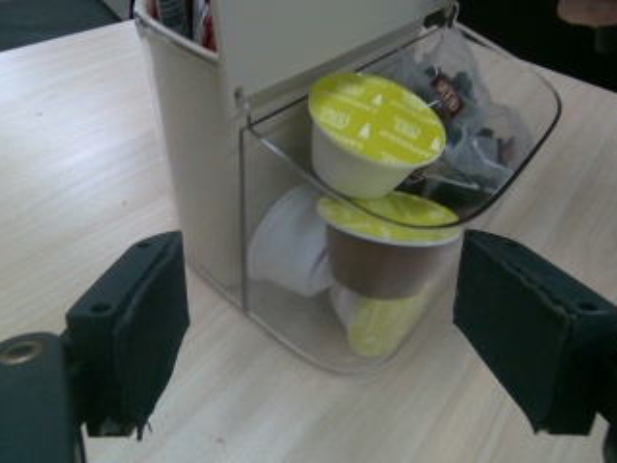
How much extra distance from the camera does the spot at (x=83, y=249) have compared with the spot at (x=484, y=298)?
155 mm

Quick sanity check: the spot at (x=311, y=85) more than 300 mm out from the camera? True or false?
False

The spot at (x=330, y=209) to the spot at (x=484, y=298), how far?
73 mm

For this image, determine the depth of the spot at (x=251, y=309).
227 mm

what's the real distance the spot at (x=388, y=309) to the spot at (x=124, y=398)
121 mm

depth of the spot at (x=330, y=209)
154 mm

